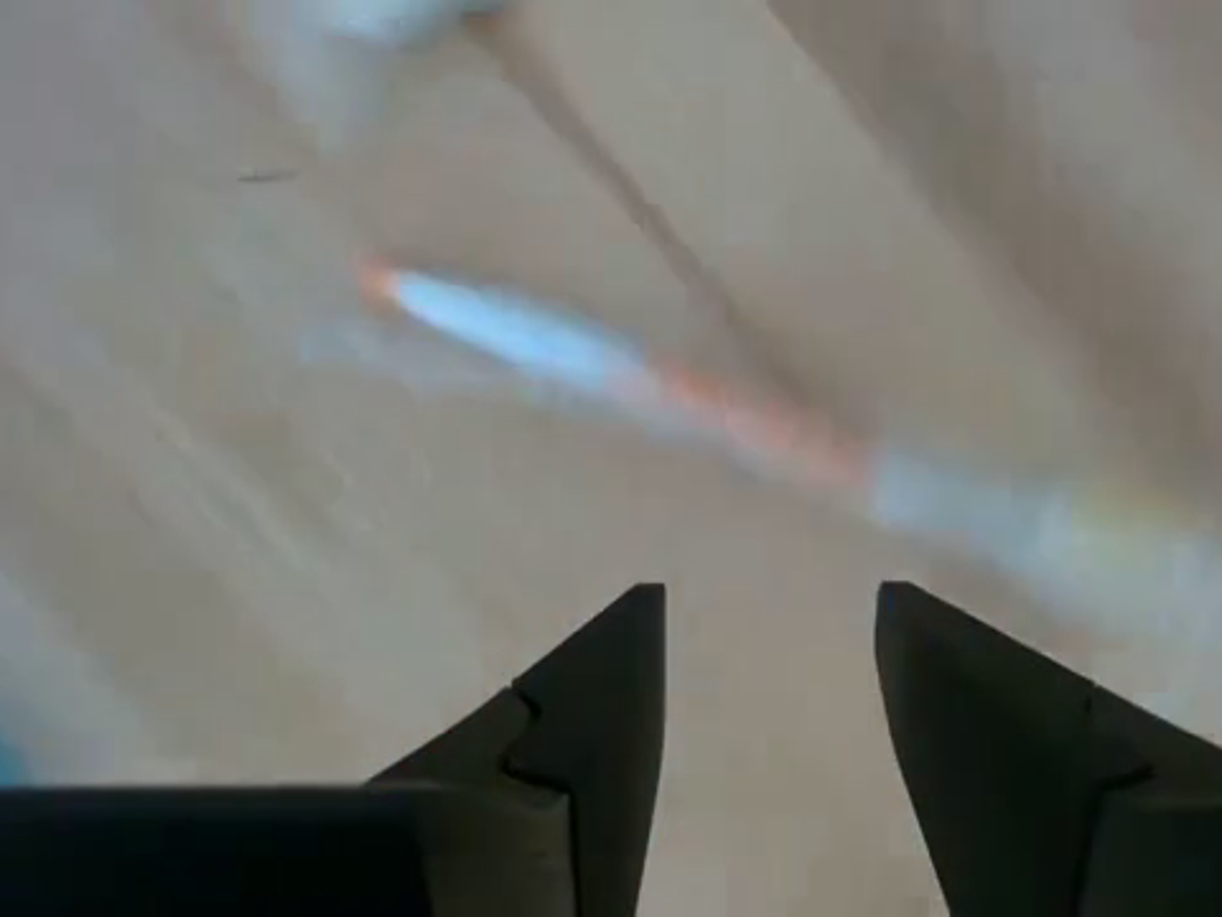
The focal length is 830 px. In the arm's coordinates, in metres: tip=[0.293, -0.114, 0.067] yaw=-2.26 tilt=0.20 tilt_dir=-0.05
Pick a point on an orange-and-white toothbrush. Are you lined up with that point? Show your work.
Orange-and-white toothbrush: at (711, 419)
Where the gripper would land: (779, 492)
Offset right in the picture ≈ -0.015 m
Offset up in the picture ≈ 0.016 m
Picture right, in the arm's axes = (cos(yaw), sin(yaw)) = (cos(-2.26), sin(-2.26)) = (-0.636, -0.772)
Picture up, in the arm's axes = (-sin(yaw), cos(yaw)) = (0.772, -0.636)
Move = offset right × picture right + offset up × picture up = -0.015 × (-0.636, -0.772) + 0.016 × (0.772, -0.636) = (0.022, 0.001) m
Target = tip + move = (0.293, -0.114) + (0.022, 0.001) = (0.315, -0.113) m
Length of the move = √(0.022² + 0.001²) = 0.022 m
Lined up (within 0.02 m)? 0.022 ≥ 0.02, so no
